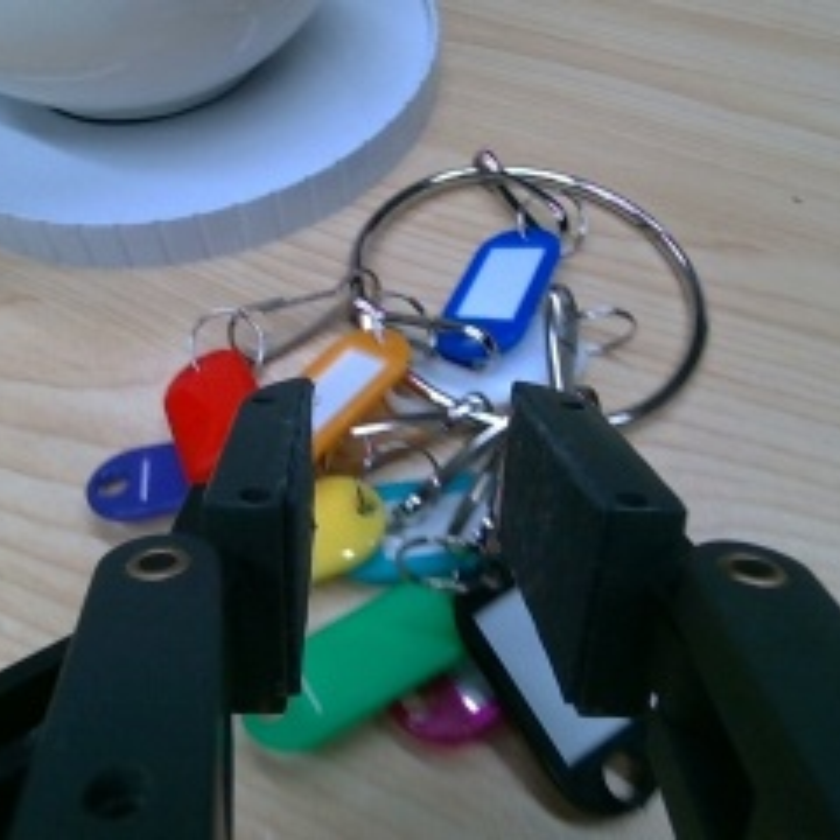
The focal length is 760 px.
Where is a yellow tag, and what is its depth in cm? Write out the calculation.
Pixel: (344, 523)
Edges: (350, 477), (350, 568)
Size in pixels = 568 - 477 = 91 px
True size ≈ 1.9 cm
Distance from the camera = focal length * true size / size in pixels = 760 * 1.9 / 91 = 15.9 cm
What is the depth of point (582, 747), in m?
0.13
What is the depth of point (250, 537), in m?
0.08
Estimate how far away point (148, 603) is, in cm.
6.6
